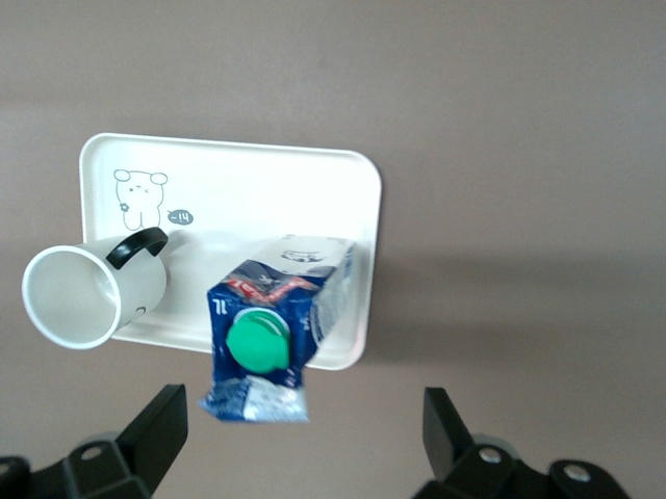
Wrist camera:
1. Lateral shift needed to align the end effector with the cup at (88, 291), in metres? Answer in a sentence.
The horizontal offset in the image from the tool tip to the cup at (88, 291) is 0.241 metres left.
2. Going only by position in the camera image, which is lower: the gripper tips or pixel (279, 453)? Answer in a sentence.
In the camera image, pixel (279, 453) appears lower than the gripper tips.
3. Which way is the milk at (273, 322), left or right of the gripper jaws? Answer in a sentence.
With the gripper as reference, the milk at (273, 322) sits to the left.
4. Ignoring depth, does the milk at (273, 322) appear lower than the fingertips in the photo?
No.
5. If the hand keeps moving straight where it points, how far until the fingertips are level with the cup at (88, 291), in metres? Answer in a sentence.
Only counting the approach direction, the cup at (88, 291) is forward of the fingertip plane by 0.250 metres.
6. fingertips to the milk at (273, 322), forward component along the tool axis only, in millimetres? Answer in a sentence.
The milk at (273, 322) lies ahead of the gripper tips, along the gripper axis, by 57 millimetres.
